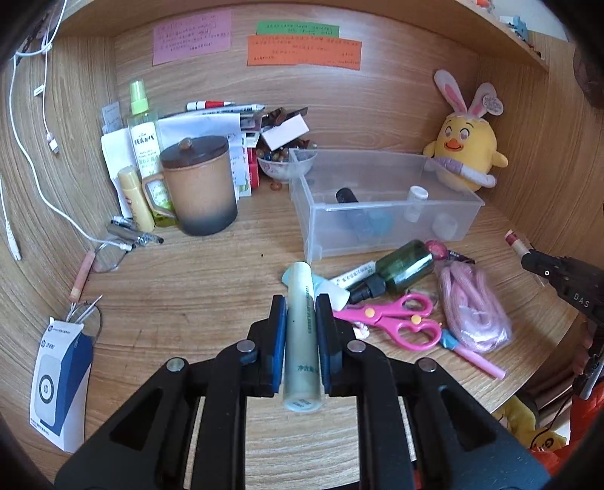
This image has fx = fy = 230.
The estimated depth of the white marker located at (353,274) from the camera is 9 in.
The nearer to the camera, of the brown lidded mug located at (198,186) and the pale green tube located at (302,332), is the pale green tube.
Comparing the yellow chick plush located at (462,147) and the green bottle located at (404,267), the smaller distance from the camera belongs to the green bottle.
